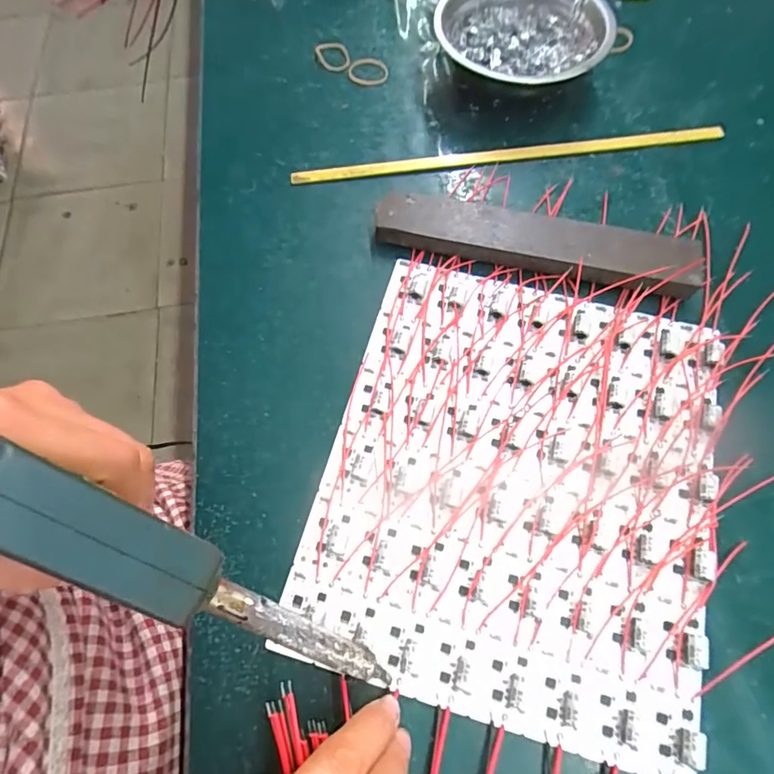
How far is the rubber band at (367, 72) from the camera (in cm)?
39.9
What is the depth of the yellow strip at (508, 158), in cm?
35.5
